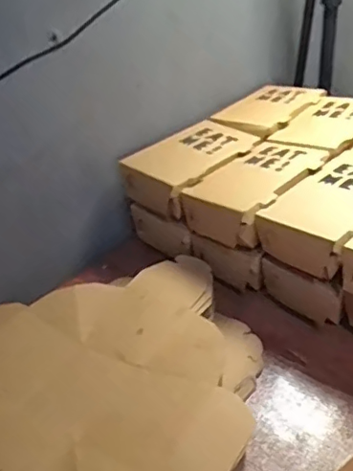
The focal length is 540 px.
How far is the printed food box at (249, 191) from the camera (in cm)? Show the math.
Edge pixels: (188, 227), (329, 152)
Real size ≈ 17.0 cm
Size in pixels = √((329 - 188)² + (227 - 152)²) = 160 px
Distance from the camera = focal length · real size / size in pixels = 540 · 17.0 / 160 = 57.4 cm
